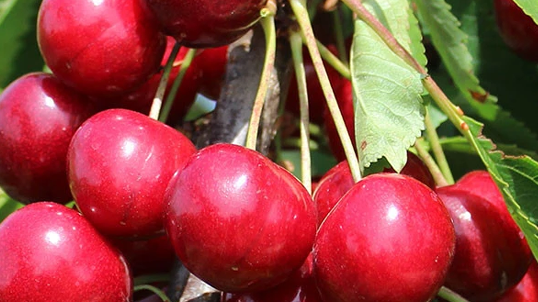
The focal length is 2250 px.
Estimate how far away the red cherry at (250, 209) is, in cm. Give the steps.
Endpoints: (165, 218), (317, 218)
Actual size ≈ 2.5 cm
Size in the image = 317 - 165 = 152 px
Depth = focal length × actual size / size in the image = 2250 × 2.5 / 152 = 37.0 cm
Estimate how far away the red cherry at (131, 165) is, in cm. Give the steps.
Endpoints: (147, 115), (98, 230)
Actual size ≈ 2.1 cm
Size in the image = √((147 - 98)² + (230 - 115)²) = 125 px
Depth = focal length × actual size / size in the image = 2250 × 2.1 / 125 = 37.8 cm
